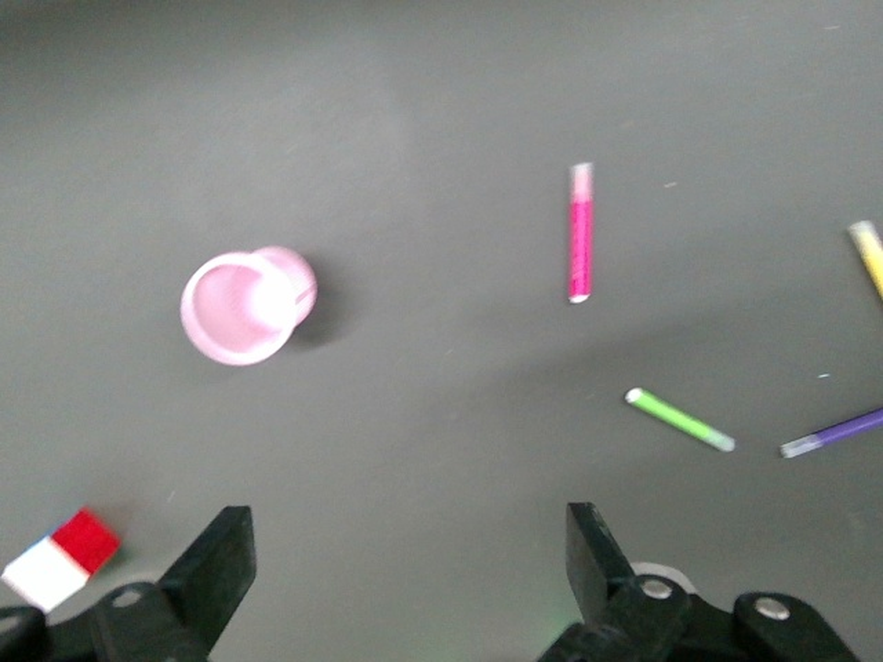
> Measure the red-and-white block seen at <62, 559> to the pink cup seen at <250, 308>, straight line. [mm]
319 mm
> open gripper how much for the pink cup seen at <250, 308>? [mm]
89 mm
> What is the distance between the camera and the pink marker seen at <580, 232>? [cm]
52.5 cm
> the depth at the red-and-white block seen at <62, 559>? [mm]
537 mm
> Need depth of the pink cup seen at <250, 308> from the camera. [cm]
53.4 cm
